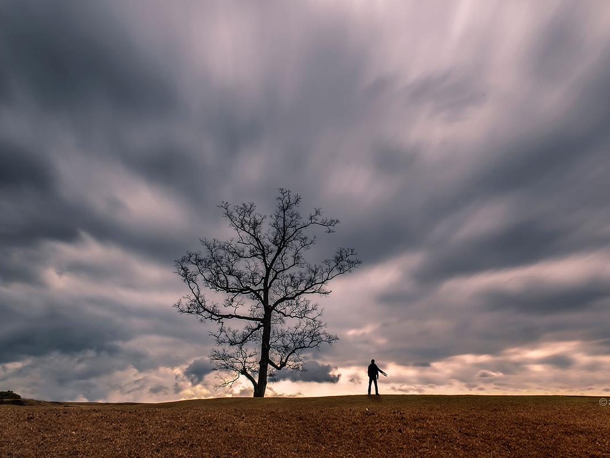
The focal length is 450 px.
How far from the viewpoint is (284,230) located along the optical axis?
3903 centimetres

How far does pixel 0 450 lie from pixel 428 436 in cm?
1696

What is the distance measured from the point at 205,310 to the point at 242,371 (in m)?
5.79

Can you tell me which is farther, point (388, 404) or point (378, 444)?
point (388, 404)

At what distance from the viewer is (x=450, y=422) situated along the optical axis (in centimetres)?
2047

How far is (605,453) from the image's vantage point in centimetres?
1686

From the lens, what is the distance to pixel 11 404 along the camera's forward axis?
2808cm

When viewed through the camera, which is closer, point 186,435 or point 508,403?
point 186,435

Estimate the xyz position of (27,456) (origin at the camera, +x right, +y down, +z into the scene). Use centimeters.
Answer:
(-1031, 851, 1799)

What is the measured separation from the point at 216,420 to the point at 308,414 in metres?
4.37

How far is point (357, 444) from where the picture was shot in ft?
60.7

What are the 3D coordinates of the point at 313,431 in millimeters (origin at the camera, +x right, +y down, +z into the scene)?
(410, 8999, 20191)

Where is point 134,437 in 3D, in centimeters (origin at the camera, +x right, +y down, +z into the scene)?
(-706, 875, 1973)

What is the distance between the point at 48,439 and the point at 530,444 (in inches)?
781

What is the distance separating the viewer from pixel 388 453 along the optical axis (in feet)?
57.5

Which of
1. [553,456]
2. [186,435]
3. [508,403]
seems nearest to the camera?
[553,456]

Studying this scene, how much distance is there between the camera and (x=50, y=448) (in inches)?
736

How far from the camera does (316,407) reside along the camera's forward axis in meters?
24.3

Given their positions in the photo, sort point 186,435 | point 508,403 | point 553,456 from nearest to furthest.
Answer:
point 553,456
point 186,435
point 508,403

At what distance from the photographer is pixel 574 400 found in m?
25.1

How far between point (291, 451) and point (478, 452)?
7.39 m

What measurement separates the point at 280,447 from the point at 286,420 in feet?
10.5

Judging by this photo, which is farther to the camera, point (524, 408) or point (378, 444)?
point (524, 408)
